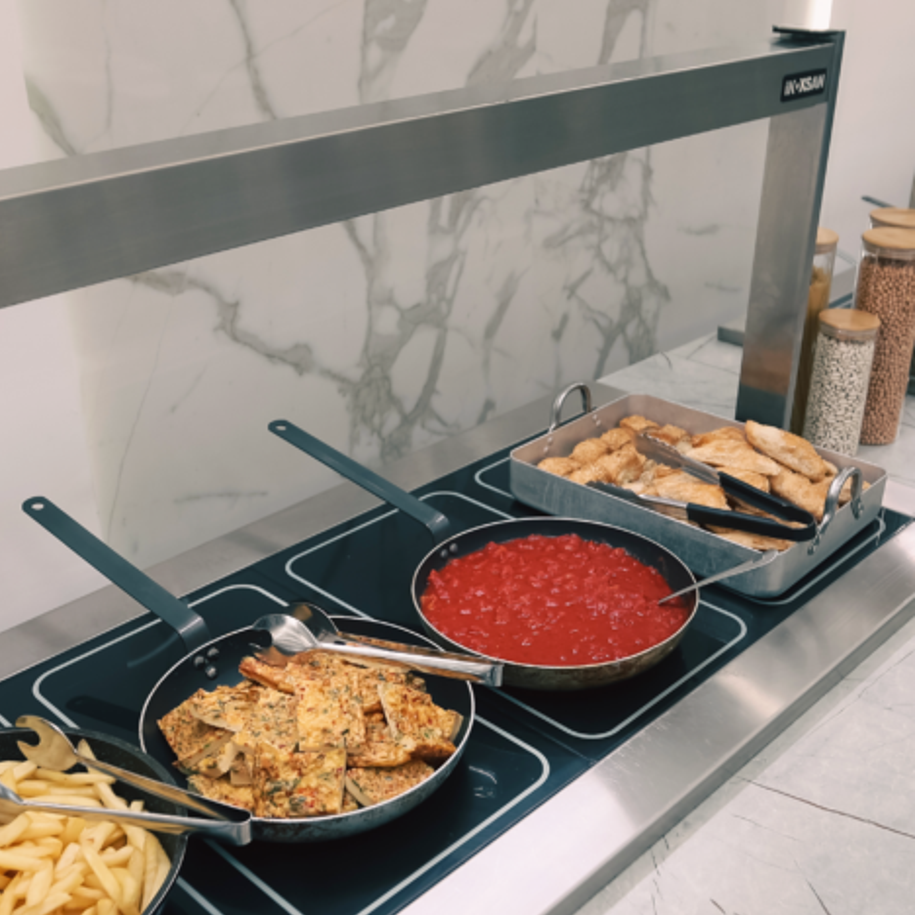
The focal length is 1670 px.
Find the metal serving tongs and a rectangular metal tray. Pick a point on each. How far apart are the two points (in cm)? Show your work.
Metal serving tongs: at (59, 759), depth: about 129.7 cm
Rectangular metal tray: at (669, 528), depth: about 161.4 cm
Offset in the image plane: about 56.8 cm
Depth offset = 161.4 - 129.7 = 31.7 cm
Total distance = sqrt(offset in the image plane^2 + depth offset^2) = sqrt(56.8^2 + 31.7^2) = 65.0 cm
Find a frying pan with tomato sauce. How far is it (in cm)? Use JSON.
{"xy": [505, 536], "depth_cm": 166.1}
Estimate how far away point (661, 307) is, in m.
2.28
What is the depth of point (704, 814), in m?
1.40
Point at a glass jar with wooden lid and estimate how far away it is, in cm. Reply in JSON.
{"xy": [812, 319], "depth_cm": 183.6}
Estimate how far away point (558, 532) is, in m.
1.66
